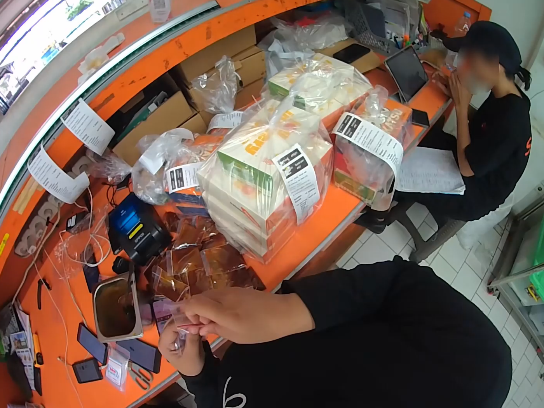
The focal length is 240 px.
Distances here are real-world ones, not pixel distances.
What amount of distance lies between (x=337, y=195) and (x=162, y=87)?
55.4cm

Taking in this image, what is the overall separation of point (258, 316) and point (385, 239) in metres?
1.256

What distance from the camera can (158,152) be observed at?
50.4cm

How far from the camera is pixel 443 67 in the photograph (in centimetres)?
75.1

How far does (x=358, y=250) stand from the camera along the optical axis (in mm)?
1268

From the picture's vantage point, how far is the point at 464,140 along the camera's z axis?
55.7cm

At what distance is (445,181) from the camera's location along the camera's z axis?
26.21 inches

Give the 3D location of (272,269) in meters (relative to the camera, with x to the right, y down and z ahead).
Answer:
(0.001, 0.151, 0.541)

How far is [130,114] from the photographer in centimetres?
52.6

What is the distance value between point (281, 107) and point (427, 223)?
1325 millimetres

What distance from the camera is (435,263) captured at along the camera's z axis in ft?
3.779

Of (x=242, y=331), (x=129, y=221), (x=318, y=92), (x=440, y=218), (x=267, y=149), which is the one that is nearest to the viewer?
(x=242, y=331)

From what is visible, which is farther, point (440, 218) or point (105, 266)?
point (440, 218)

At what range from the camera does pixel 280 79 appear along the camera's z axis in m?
0.466

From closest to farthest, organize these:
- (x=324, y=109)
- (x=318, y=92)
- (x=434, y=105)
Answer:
(x=318, y=92) → (x=324, y=109) → (x=434, y=105)

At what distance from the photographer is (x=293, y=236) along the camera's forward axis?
553 mm

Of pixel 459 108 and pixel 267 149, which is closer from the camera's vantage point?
pixel 267 149

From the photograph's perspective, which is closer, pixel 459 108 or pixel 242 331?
pixel 242 331

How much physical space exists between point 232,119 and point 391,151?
42.4 centimetres

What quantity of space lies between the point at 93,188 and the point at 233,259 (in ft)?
2.141

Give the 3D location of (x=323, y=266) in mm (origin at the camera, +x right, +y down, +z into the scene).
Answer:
(260, 314, 1162)

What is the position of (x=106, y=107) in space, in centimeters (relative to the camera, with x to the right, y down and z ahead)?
(-31.2, -18.3, 34.3)

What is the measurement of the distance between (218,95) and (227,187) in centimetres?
34.6
